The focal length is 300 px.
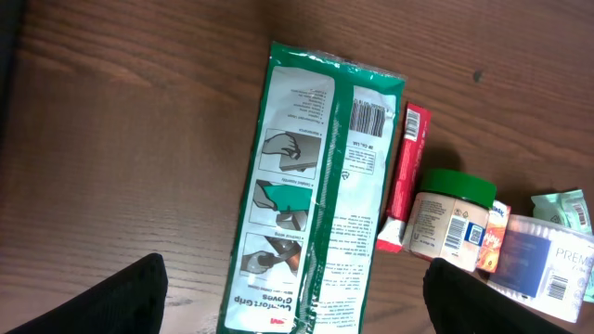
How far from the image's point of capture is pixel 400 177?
308 millimetres

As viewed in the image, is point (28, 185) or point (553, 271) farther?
point (553, 271)

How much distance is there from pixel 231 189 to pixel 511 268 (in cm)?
28.9

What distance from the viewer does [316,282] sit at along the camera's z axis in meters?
0.274

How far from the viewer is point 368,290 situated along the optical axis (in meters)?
0.309

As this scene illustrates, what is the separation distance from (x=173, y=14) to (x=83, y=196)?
176mm

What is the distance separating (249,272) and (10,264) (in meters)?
0.187

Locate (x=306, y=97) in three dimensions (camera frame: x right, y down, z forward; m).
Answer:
(0.007, -0.065, 0.281)

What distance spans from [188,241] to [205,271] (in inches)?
1.22

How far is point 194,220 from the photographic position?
0.270 m

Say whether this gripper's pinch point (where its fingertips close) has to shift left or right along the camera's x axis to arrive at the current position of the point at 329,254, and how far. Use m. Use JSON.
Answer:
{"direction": "right", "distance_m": 0.028}

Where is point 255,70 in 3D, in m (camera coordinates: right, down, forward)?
(-0.041, -0.093, 0.286)

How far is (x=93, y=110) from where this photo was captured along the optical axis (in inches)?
9.92

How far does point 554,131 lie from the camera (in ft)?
1.232

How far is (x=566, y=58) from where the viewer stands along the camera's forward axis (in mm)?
383

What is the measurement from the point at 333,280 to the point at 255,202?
0.103 meters

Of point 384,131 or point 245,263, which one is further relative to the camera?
point 384,131

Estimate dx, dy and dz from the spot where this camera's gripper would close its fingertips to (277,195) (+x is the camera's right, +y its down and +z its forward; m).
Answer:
(-0.019, -0.009, 0.174)

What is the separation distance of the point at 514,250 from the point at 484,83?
0.188 meters

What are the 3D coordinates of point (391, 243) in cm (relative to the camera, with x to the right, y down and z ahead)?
(9.3, 7.7, 30.5)

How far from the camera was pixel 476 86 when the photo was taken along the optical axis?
0.348 m

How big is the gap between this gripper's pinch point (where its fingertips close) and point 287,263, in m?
0.181

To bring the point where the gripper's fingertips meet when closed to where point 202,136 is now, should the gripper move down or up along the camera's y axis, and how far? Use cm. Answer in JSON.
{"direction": "up", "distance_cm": 6.2}

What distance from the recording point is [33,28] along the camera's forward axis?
243mm
